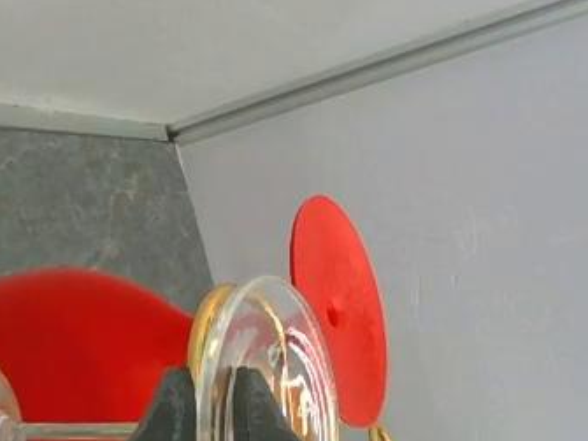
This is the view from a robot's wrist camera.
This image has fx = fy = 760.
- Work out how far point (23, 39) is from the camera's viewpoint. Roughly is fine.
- 21 in
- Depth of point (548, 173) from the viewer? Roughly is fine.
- 35 in
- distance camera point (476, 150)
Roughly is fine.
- 36 in
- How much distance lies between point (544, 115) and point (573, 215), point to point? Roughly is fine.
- 5 in
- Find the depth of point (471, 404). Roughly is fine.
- 36 in
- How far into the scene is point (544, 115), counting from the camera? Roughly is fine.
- 35 in
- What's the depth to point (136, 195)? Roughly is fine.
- 33 in
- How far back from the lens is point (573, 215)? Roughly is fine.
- 35 in
